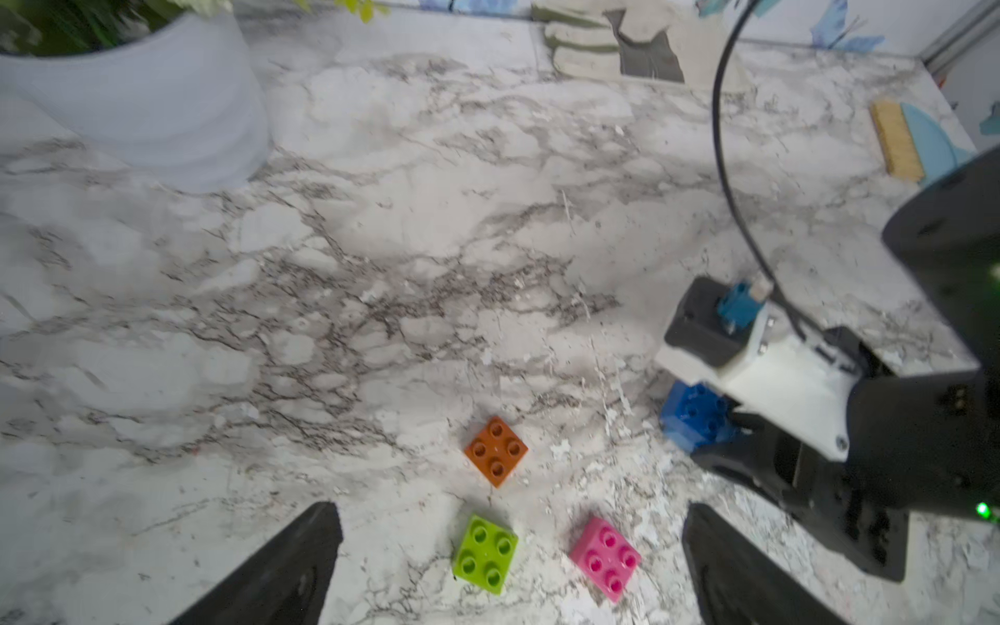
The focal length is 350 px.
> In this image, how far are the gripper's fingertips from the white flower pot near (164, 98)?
It measures 26.8 cm.
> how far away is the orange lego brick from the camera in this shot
Maybe 22.8 cm.
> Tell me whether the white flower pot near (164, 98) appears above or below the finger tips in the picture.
In the picture, the white flower pot near (164, 98) is above the finger tips.
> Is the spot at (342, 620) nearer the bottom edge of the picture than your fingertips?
Yes.
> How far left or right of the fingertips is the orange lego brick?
About 0.6 cm left, I think.
